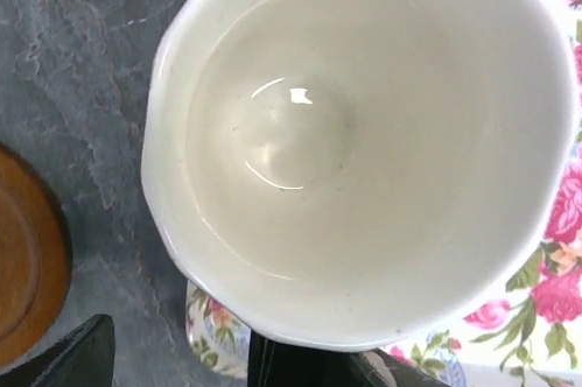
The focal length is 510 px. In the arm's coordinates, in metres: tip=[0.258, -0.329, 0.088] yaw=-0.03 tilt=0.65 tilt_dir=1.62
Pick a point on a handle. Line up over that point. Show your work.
Handle: pixel (284, 365)
Spot straight below the gripper: (222, 266)
Error right in the image ≈ 0.020 m
Error up in the image ≈ -0.003 m
Image right, in the arm's axes = (cos(yaw), sin(yaw)) = (cos(-0.03), sin(-0.03)) = (1.000, -0.030)
Image up, in the arm's axes = (-sin(yaw), cos(yaw)) = (0.030, 1.000)
Move = error right × image right + error up × image up = 0.020 × (1.000, -0.030) + (-0.003) × (0.030, 1.000) = (0.020, -0.004) m
New position = tip + move = (0.258, -0.329) + (0.020, -0.004) = (0.278, -0.333) m
Distance to move = √(0.020² + (-0.004)²) = 0.02040 m
Lined up before the move (within 0.02 m)? 0.02040 ≥ 0.02, so no
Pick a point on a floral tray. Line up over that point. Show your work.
Floral tray: pixel (575, 339)
Spot straight below the gripper: (222, 266)
Error right in the image ≈ 0.159 m
Error up in the image ≈ -0.034 m
Image right, in the arm's axes = (cos(yaw), sin(yaw)) = (cos(-0.03), sin(-0.03)) = (1.000, -0.030)
Image up, in the arm's axes = (-sin(yaw), cos(yaw)) = (0.030, 1.000)
Move = error right × image right + error up × image up = 0.159 × (1.000, -0.030) + (-0.034) × (0.030, 1.000) = (0.158, -0.039) m
New position = tip + move = (0.258, -0.329) + (0.158, -0.039) = (0.416, -0.368) m
Distance to move = √(0.158² + (-0.039)²) = 0.163 m
Lined up before the move (within 0.02 m)? 0.163 ≥ 0.02, so no
